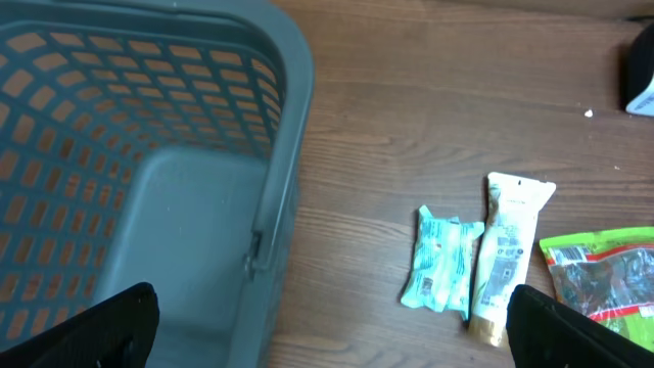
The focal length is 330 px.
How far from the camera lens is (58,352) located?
0.199ft

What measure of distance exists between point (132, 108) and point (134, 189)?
0.127m

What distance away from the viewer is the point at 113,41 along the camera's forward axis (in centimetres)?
26.4

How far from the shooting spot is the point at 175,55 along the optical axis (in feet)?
0.882

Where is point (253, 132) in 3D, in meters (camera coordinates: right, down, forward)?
(-0.085, -0.060, 0.377)

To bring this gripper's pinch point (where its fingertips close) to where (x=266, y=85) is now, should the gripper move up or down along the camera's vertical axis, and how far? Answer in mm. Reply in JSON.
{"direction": "up", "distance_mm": 119}

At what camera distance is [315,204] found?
0.465 m

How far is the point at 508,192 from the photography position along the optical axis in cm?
42.2

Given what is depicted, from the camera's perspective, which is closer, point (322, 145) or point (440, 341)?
point (440, 341)

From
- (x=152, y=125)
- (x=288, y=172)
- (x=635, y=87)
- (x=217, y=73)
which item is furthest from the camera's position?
(x=635, y=87)

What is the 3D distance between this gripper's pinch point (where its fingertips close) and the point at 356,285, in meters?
0.355

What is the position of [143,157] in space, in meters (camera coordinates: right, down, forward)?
(-0.252, -0.037, 0.450)

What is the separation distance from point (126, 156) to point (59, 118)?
0.102 meters

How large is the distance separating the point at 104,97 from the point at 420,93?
0.408 metres

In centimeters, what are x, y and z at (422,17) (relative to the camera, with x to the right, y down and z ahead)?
(15.3, -27.2, 53.6)

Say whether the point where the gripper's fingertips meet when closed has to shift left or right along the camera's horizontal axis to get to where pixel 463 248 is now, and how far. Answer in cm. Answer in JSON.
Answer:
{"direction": "right", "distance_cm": 16.7}

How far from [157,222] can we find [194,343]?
0.536 feet

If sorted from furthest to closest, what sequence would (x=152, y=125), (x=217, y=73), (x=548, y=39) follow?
(x=548, y=39) → (x=152, y=125) → (x=217, y=73)

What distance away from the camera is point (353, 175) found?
1.552 feet

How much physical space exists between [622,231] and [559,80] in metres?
0.233

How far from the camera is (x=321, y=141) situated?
19.26 inches

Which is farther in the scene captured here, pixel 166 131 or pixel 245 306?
pixel 166 131

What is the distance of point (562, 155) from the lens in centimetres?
46.2

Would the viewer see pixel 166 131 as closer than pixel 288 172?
No

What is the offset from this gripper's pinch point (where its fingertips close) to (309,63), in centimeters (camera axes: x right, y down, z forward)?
(-1.1, -10.8, 10.9)

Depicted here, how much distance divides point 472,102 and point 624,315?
32.1cm

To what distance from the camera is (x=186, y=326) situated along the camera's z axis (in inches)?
16.06
